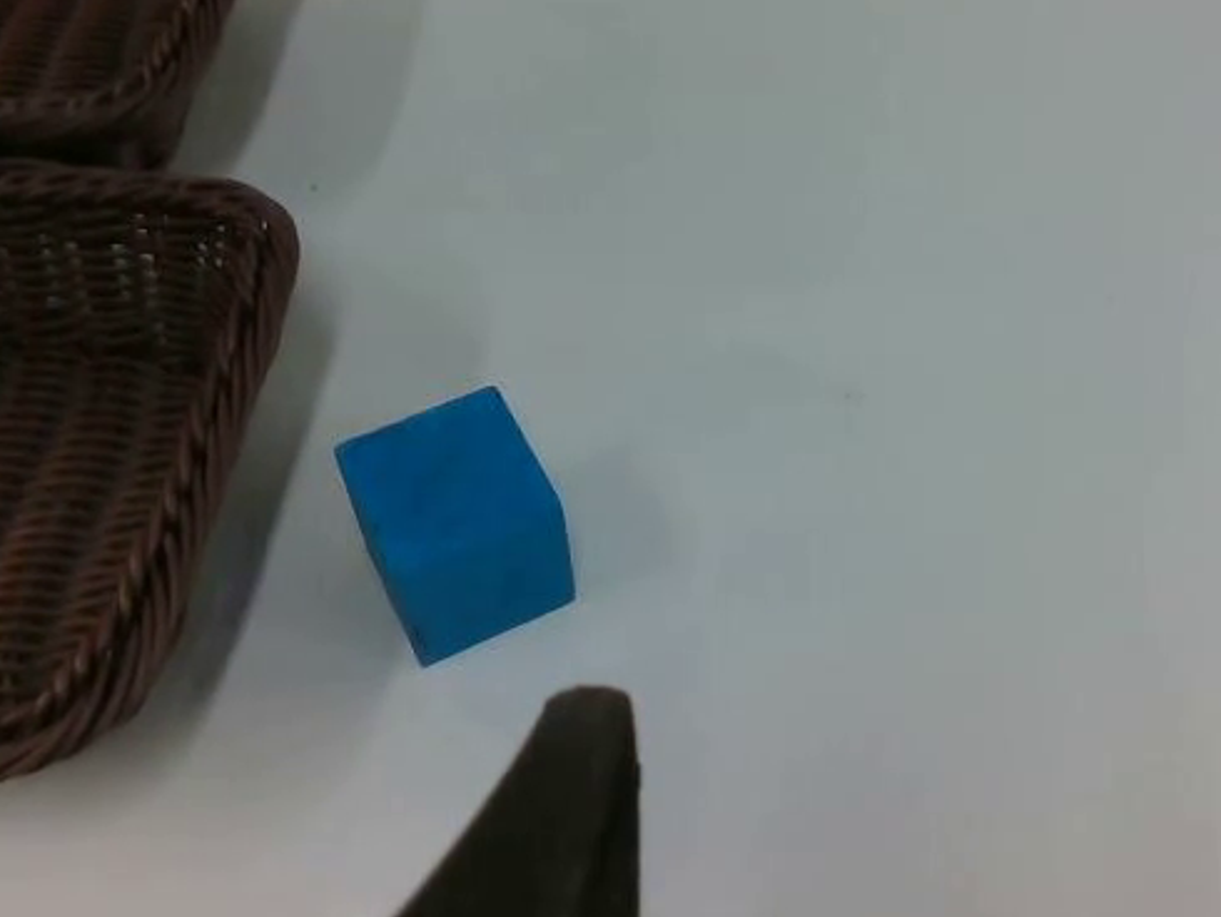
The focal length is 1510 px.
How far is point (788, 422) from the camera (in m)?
0.489
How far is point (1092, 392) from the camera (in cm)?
49.6
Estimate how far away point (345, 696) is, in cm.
42.9
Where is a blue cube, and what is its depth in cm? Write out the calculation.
Position in the image: (459, 522)
Edges: (417, 415), (508, 628)
Span in pixels = sqrt((508 - 417)^2 + (628 - 415)^2) = 232 px
Real span ≈ 6.7 cm
Depth = focal length * real span / span in pixels = 1510 * 6.7 / 232 = 43.6 cm
